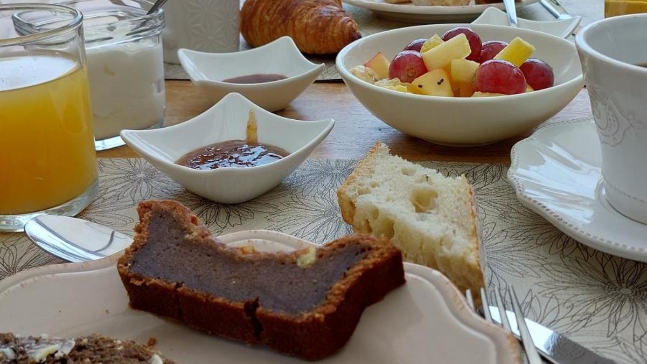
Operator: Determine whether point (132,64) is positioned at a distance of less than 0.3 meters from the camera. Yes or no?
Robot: no
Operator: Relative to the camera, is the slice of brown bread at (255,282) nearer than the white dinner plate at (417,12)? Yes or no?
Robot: yes
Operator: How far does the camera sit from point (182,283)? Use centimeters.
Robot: Looks like 41.5 centimeters.
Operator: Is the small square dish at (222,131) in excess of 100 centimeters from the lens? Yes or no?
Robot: no
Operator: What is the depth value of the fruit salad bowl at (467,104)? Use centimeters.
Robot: I'd say 54.0 centimeters.
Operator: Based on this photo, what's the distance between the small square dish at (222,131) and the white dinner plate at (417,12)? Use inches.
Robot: It's about 10.2 inches.
